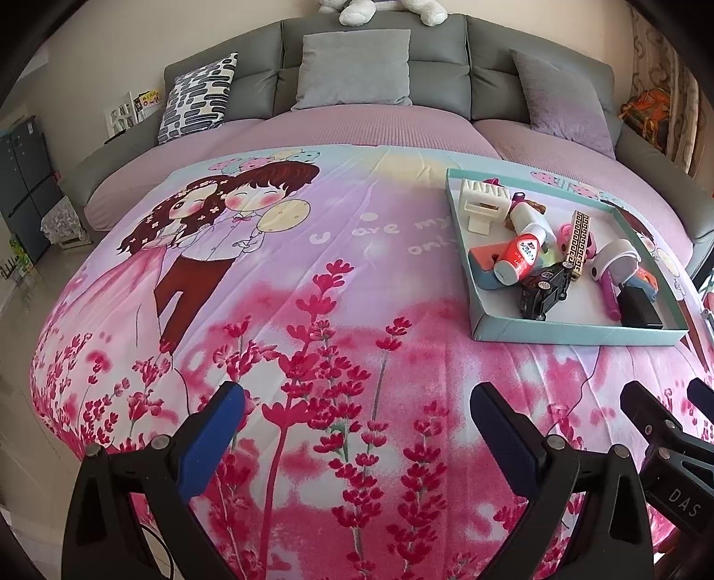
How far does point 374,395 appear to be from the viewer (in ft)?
0.52

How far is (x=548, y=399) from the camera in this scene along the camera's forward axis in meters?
0.14

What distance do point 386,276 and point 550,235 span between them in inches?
6.71

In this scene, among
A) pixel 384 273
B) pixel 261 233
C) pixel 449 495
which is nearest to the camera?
pixel 449 495

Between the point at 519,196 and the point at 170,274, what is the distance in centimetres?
40.0

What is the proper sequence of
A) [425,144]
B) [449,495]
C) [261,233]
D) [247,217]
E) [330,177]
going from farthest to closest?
[425,144]
[330,177]
[247,217]
[261,233]
[449,495]

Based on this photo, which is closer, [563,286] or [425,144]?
[563,286]

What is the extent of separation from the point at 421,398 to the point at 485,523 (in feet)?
0.28

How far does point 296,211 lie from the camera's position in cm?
30.5

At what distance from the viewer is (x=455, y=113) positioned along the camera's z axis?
31.15 inches

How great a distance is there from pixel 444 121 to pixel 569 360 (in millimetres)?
717

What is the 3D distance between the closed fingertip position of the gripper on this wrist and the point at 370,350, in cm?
5.0

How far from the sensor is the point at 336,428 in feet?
0.48

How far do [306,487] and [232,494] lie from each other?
1.80 inches

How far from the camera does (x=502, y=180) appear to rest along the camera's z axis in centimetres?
29.1

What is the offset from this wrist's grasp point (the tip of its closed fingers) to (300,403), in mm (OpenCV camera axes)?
(-33, 24, 27)

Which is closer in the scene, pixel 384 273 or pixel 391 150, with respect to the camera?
pixel 384 273

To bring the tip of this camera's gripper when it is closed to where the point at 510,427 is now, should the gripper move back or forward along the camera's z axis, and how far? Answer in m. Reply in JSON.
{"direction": "back", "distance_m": 0.056}

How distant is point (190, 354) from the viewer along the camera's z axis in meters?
0.18

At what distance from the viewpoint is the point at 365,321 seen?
0.648ft

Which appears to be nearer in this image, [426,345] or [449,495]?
[449,495]

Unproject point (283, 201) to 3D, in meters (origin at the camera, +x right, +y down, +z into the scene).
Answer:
(-0.092, -0.135, 0.322)

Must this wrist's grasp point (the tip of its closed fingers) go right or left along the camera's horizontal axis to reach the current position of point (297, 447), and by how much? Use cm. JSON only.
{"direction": "left", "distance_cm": 3.3}

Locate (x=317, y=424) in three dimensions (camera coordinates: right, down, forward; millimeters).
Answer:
(-22, 68, 149)

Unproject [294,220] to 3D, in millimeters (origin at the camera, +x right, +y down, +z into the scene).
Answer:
(-70, -98, 294)

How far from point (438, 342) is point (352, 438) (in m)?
0.09

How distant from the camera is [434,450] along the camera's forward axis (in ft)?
0.43
